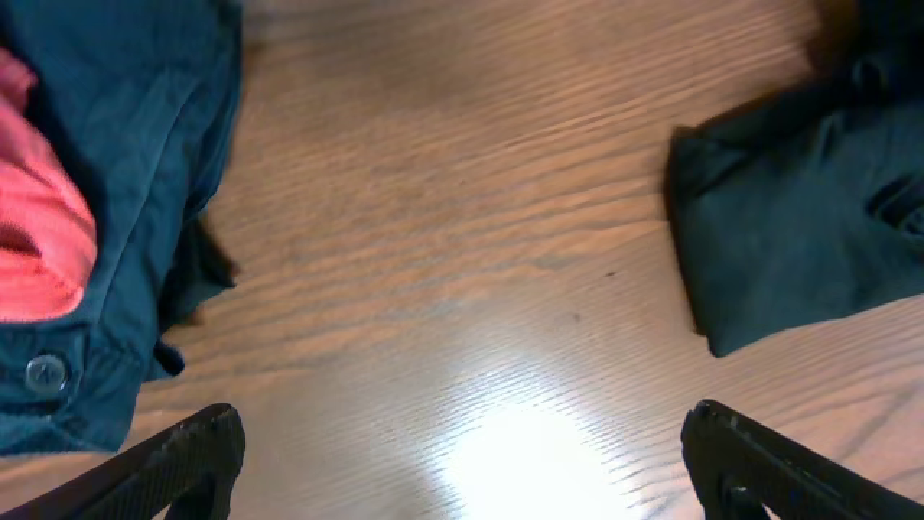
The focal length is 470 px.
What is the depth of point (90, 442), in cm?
20.8
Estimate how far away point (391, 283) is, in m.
0.312
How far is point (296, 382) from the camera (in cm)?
30.9
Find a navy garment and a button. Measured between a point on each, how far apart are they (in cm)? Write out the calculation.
Navy garment: pixel (133, 59), depth ~ 21.3 cm
Button: pixel (46, 369), depth ~ 20.4 cm
Offset across the image ~ 14.3 cm
Depth offset = 21.3 - 20.4 = 0.9 cm
Total distance = sqrt(offset across the image**2 + depth offset**2) = sqrt(14.3**2 + 0.9**2) = 14.3 cm
